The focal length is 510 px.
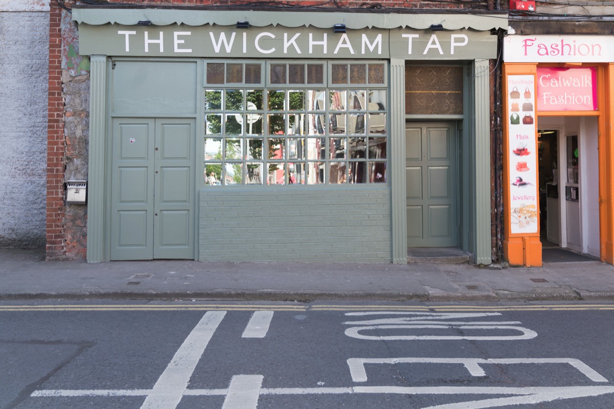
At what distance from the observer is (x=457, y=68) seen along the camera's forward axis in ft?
31.6

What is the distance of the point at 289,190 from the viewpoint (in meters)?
9.23

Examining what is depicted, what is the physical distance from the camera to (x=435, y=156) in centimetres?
1002

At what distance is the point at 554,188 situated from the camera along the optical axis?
11414 millimetres

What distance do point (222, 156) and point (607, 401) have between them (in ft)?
23.1

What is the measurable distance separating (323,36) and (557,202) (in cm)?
638

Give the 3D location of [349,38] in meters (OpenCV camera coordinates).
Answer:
(0.76, -3.00, 9.15)

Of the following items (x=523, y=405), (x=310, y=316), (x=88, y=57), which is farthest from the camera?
(x=88, y=57)

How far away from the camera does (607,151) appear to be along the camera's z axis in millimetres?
9391

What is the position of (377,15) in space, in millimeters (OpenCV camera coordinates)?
(1261, -3373, 9008)

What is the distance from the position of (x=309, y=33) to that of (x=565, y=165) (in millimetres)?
6163

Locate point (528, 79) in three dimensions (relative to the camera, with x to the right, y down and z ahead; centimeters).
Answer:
(403, -227, 919)

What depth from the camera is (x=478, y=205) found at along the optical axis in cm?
925

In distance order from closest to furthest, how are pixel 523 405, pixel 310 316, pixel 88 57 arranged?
pixel 523 405 → pixel 310 316 → pixel 88 57

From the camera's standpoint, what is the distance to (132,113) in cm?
919

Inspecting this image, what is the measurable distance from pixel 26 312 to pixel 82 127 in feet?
13.1

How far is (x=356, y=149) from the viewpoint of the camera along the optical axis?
370 inches

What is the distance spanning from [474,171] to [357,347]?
17.6 ft

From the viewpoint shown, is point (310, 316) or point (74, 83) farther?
point (74, 83)

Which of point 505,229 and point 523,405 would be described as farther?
point 505,229

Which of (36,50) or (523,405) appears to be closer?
(523,405)

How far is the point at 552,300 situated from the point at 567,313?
2.60 ft

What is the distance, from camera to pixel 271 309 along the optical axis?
6.59 m
